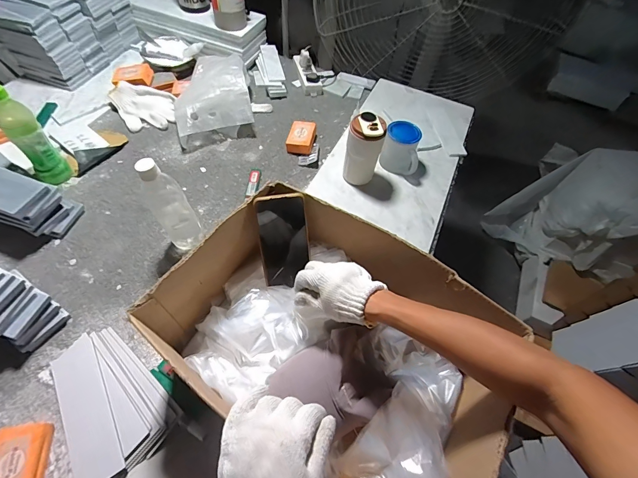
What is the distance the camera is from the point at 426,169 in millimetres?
839

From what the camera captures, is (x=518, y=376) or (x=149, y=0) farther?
(x=149, y=0)

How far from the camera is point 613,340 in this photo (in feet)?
3.41

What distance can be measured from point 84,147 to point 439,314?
34.53 inches

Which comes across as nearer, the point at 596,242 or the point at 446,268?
the point at 446,268

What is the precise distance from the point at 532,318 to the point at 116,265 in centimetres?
136.3

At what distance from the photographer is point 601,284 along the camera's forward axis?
1.22 metres

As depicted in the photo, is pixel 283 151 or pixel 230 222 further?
pixel 283 151

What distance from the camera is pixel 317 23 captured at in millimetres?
1062

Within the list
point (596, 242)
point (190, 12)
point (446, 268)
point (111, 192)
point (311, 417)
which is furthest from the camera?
point (596, 242)

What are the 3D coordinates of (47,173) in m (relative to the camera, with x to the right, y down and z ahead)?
(-0.597, -0.143, 0.721)

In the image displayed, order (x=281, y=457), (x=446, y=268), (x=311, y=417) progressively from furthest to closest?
(x=446, y=268)
(x=311, y=417)
(x=281, y=457)

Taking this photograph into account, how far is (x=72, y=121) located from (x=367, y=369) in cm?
93.1

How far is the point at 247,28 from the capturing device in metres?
1.00

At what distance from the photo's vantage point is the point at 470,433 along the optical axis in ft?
1.53

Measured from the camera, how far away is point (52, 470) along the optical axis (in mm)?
467

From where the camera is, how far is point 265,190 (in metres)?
0.50

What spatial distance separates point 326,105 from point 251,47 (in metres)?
0.31

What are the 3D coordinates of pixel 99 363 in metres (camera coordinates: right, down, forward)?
(-0.348, 0.198, 0.521)

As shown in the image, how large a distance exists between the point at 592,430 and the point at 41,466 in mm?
656

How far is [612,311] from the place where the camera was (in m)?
1.02

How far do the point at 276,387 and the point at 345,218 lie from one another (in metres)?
0.25

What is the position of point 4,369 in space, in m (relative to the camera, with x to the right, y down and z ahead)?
(-0.515, 0.213, 0.538)
